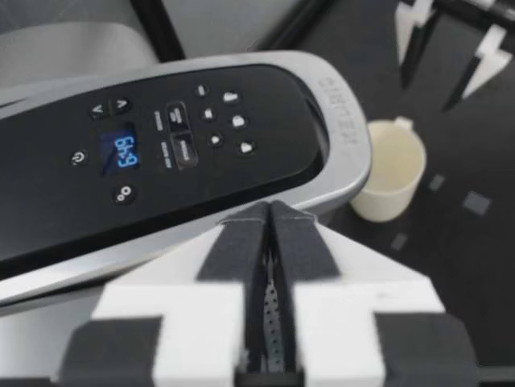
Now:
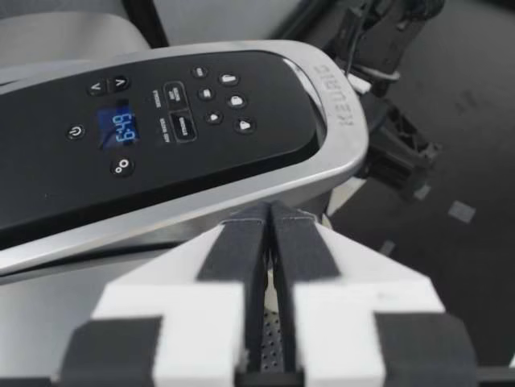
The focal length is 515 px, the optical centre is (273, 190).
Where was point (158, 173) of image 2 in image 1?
[159, 200]
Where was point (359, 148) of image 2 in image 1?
[362, 167]
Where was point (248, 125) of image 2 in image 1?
[249, 147]
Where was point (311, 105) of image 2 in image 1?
[313, 122]
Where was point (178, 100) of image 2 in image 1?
[179, 122]
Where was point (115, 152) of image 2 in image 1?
[117, 179]
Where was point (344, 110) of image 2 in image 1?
[347, 126]
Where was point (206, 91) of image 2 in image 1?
[208, 111]
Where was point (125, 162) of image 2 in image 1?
[127, 189]
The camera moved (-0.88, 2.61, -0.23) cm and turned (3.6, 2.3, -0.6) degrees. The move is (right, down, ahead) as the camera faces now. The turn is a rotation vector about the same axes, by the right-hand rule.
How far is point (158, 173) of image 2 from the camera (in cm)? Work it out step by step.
In image 1: (159, 200)
Lens distortion: small
Corrected for the turn = (159, 200) rotated by (-3.6, -2.3, 0.6) degrees = (136, 231)
Shift in y = 231 - 173 = 58 px
Pixels from centre = 231 - 190 = 41 px
Depth = (focal length * move down - pixels from centre * move ahead) / shift = (515 * 2.61 - 41 * (-0.23)) / 58 = (1344.15 - (-9.43)) / 58 = 1353.58 / 58 = 23.3 cm
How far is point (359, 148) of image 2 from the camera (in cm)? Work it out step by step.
In image 1: (362, 167)
Lens distortion: small
Corrected for the turn = (362, 167) rotated by (-3.6, -2.3, 0.6) degrees = (341, 200)
Shift in y = 200 - 148 = 52 px
Pixels from centre = 200 - 190 = 10 px
Depth = (focal length * move down - pixels from centre * move ahead) / shift = (515 * 2.61 - 10 * (-0.23)) / 52 = (1344.15 - (-2.3)) / 52 = 1346.45 / 52 = 25.9 cm
